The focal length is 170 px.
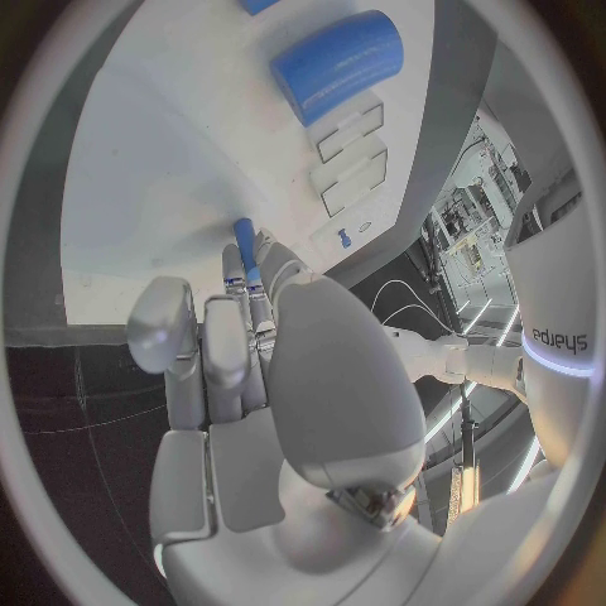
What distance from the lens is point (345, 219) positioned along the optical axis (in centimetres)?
21.2

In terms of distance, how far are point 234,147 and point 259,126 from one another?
0.019 m

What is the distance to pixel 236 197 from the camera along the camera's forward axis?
0.117 metres

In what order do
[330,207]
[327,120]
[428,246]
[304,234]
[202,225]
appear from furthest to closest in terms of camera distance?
[428,246], [304,234], [330,207], [202,225], [327,120]

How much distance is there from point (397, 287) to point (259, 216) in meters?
0.731

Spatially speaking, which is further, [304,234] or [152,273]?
[304,234]

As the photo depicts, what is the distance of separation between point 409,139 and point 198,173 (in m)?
0.203

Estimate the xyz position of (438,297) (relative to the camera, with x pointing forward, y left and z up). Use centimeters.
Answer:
(61.3, -64.2, 1.7)

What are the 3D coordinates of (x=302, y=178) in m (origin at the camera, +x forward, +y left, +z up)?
(0.132, -0.005, 0.085)

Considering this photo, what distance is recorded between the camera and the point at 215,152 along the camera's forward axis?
3.21 inches

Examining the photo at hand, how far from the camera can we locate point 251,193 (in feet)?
0.400

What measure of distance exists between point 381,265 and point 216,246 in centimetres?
68.6

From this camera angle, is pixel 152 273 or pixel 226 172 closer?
pixel 226 172

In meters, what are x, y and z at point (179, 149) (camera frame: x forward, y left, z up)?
(0.068, 0.067, 0.070)

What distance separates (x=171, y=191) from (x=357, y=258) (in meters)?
0.396

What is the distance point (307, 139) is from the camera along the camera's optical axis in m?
0.102

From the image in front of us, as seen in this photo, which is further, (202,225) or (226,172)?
(202,225)

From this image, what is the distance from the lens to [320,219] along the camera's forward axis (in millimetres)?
192

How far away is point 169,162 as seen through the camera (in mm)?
70

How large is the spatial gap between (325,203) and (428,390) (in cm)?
109.6

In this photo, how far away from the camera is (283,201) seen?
145 mm

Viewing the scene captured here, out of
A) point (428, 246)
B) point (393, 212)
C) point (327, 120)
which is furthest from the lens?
point (428, 246)

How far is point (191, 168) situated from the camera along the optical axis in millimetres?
81
